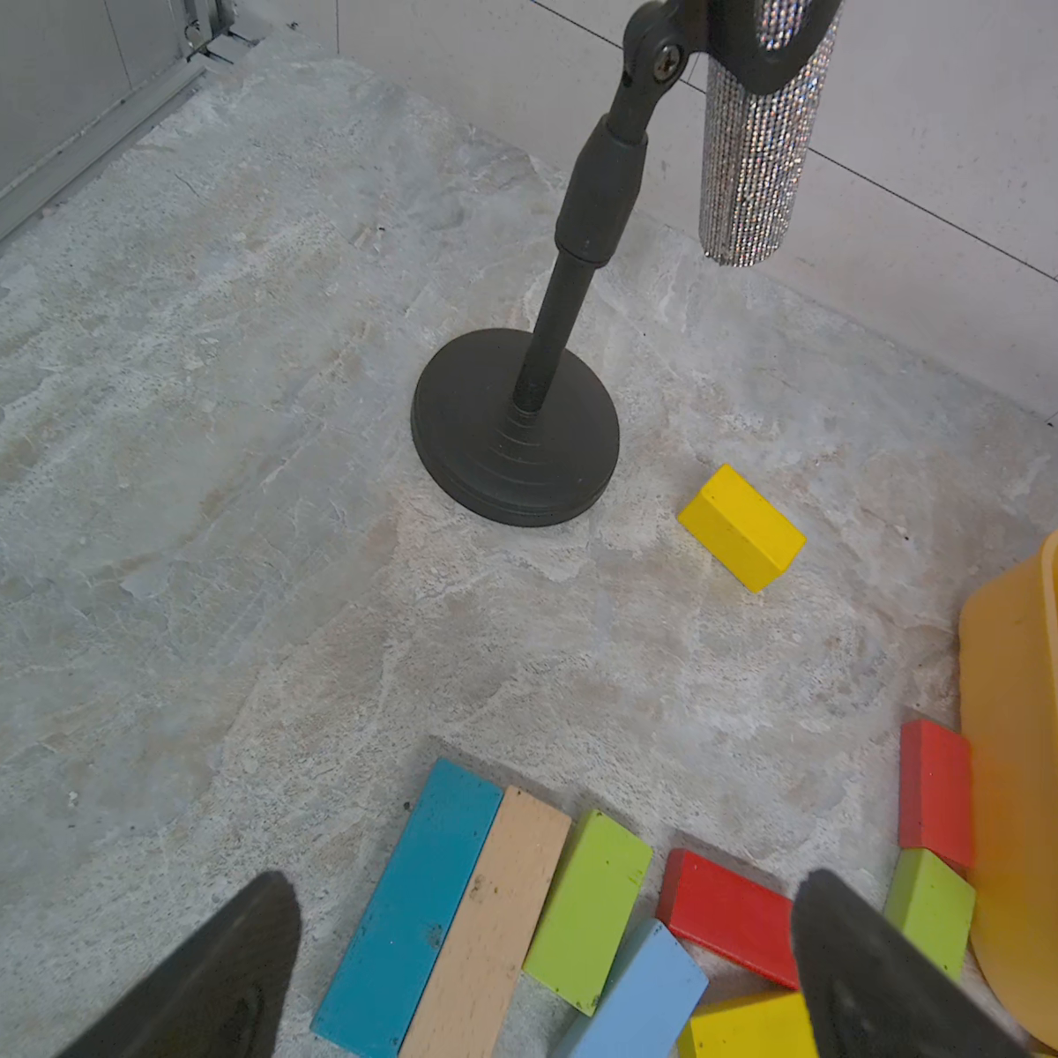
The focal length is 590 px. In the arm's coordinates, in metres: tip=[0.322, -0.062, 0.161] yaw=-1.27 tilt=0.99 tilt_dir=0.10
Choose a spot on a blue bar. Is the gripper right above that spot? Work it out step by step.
Blue bar: pixel (381, 979)
Going straight down, the gripper lands at: (440, 890)
Offset right in the image ≈ -0.017 m
Offset up in the image ≈ -0.024 m
Image right, in the arm's axes = (cos(yaw), sin(yaw)) = (cos(-1.27), sin(-1.27)) = (0.296, -0.955)
Image up, in the arm's axes = (-sin(yaw), cos(yaw)) = (0.955, 0.296)
Move = offset right * image right + offset up * image up = -0.017 * (0.296, -0.955) + (-0.024) * (0.955, 0.296) = (-0.028, 0.009) m
New position = tip + move = (0.322, -0.062) + (-0.028, 0.009) = (0.294, -0.053) m
Distance to move = sqrt((-0.028)^2 + 0.009^2) = 0.029 m
Lined up (within 0.02 m)? 0.029 >= 0.02, so no
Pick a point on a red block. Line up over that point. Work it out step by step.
Red block: pixel (722, 912)
Going straight down, the gripper lands at: (440, 890)
Offset right in the image ≈ 0.110 m
Offset up in the image ≈ -0.008 m
Image right, in the arm's axes = (cos(yaw), sin(yaw)) = (cos(-1.27), sin(-1.27)) = (0.296, -0.955)
Image up, in the arm's axes = (-sin(yaw), cos(yaw)) = (0.955, 0.296)
Move = offset right * image right + offset up * image up = 0.110 * (0.296, -0.955) + (-0.008) * (0.955, 0.296) = (0.025, -0.107) m
New position = tip + move = (0.322, -0.062) + (0.025, -0.107) = (0.347, -0.169) m
Distance to move = sqrt(0.025^2 + (-0.107)^2) = 0.110 m
Lined up to begin with (within 0.02 m)? 0.110 >= 0.02, so no
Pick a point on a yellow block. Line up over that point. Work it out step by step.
Yellow block: pixel (740, 526)
Going straight down, the gripper lands at: (440, 890)
Offset right in the image ≈ 0.134 m
Offset up in the image ≈ 0.149 m
Image right, in the arm's axes = (cos(yaw), sin(yaw)) = (cos(-1.27), sin(-1.27)) = (0.296, -0.955)
Image up, in the arm's axes = (-sin(yaw), cos(yaw)) = (0.955, 0.296)
Move = offset right * image right + offset up * image up = 0.134 * (0.296, -0.955) + 0.149 * (0.955, 0.296) = (0.182, -0.084) m
New position = tip + move = (0.322, -0.062) + (0.182, -0.084) = (0.504, -0.146) m
Distance to move = sqrt(0.182^2 + (-0.084)^2) = 0.200 m
Lined up to begin with (within 0.02 m)? 0.200 >= 0.02, so no
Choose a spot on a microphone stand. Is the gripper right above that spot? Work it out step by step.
Microphone stand: pixel (516, 420)
Going straight down, the gripper lands at: (440, 890)
Offset right in the image ≈ 0.020 m
Offset up in the image ≈ 0.191 m
Image right, in the arm's axes = (cos(yaw), sin(yaw)) = (cos(-1.27), sin(-1.27)) = (0.296, -0.955)
Image up, in the arm's axes = (-sin(yaw), cos(yaw)) = (0.955, 0.296)
Move = offset right * image right + offset up * image up = 0.020 * (0.296, -0.955) + 0.191 * (0.955, 0.296) = (0.188, 0.037) m
New position = tip + move = (0.322, -0.062) + (0.188, 0.037) = (0.510, -0.025) m
Distance to move = sqrt(0.188^2 + 0.037^2) = 0.192 m
Lined up (within 0.02 m)? 0.192 >= 0.02, so no
